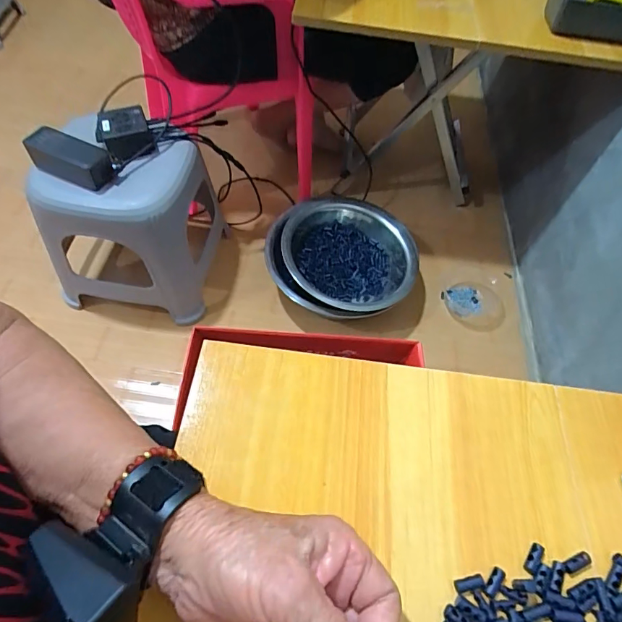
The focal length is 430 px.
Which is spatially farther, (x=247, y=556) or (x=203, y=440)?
(x=203, y=440)

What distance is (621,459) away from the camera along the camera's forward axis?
1.114 feet

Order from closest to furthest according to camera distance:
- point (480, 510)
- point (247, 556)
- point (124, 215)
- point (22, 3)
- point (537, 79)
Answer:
point (247, 556) → point (480, 510) → point (124, 215) → point (537, 79) → point (22, 3)

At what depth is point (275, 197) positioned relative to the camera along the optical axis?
46.15 inches

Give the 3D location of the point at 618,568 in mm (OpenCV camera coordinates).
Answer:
(208, 174, 292)

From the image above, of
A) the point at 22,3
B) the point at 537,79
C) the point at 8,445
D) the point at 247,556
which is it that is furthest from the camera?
the point at 22,3

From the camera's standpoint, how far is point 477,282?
105.4cm

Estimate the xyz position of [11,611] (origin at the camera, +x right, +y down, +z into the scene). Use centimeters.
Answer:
(-16.2, 16.3, 23.4)

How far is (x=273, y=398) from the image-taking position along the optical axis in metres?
0.341

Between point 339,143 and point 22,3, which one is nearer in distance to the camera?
point 339,143

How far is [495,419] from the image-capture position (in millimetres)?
342

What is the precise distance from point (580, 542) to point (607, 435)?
9.6 cm

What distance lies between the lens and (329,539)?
0.234 m

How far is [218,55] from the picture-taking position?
0.830 metres

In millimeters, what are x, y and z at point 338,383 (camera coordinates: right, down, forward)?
(23, 59, 349)

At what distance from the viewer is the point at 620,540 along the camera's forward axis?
303mm

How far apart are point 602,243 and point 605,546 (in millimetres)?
651

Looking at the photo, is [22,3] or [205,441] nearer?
[205,441]

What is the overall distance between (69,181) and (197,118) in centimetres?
26.1

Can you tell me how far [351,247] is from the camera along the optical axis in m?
1.010

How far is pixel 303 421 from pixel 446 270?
0.830 m

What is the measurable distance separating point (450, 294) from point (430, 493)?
782mm

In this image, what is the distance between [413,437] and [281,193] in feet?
3.187
